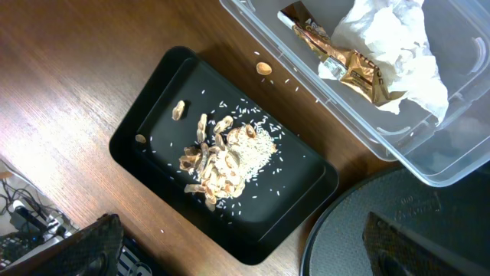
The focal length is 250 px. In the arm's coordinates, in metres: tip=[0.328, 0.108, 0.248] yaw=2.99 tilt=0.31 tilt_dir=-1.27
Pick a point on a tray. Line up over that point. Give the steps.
Tray: pixel (249, 233)
Spot straight below the gripper: (271, 131)
Error right in the image ~ -0.028 m
Error up in the image ~ -0.160 m
Image right, in the arm's axes = (cos(yaw), sin(yaw)) = (cos(2.99), sin(2.99)) = (-0.989, 0.151)
Image up, in the arm's axes = (-sin(yaw), cos(yaw)) = (-0.151, -0.989)
Move = error right * image right + error up * image up = -0.028 * (-0.989, 0.151) + (-0.160) * (-0.151, -0.989) = (0.052, 0.154) m
New position = tip + move = (0.328, 0.108) + (0.052, 0.154) = (0.380, 0.262) m
Distance to move = sqrt(0.052**2 + 0.154**2) = 0.163 m
Lined up to begin with (within 0.02 m)? 0.163 >= 0.02, so no
